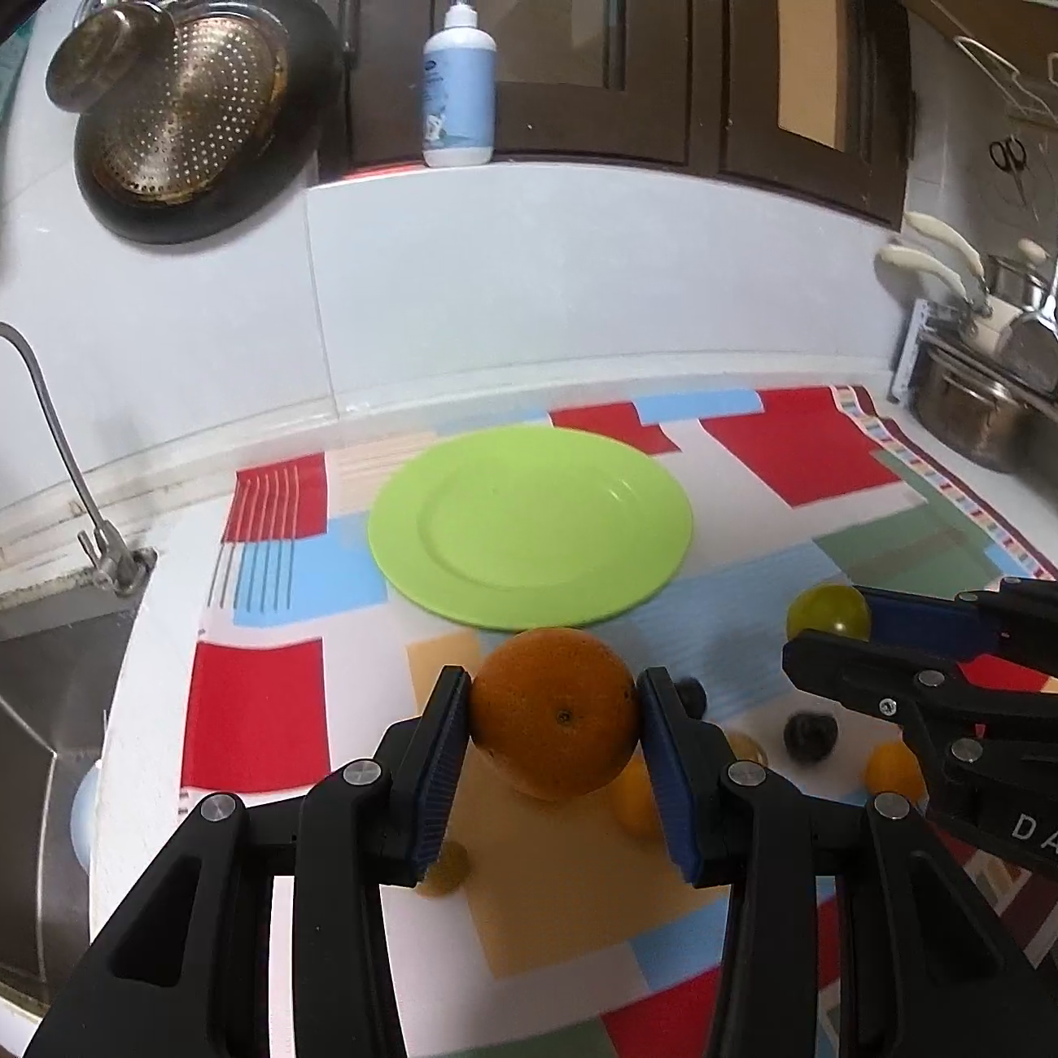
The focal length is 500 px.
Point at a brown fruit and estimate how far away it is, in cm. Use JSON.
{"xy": [552, 699], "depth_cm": 10.2}
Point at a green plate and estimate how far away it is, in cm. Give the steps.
Position in the image: (511, 526)
Edges: (368, 540), (691, 513)
Apparent size = √((691 - 368)² + (540 - 513)²) = 324 px
Real size ≈ 21.5 cm
Depth = focal length × real size / apparent size = 500 × 21.5 / 324 = 33.2 cm
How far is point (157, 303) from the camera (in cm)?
27.1
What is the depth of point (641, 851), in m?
0.184
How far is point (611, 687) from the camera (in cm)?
10.6
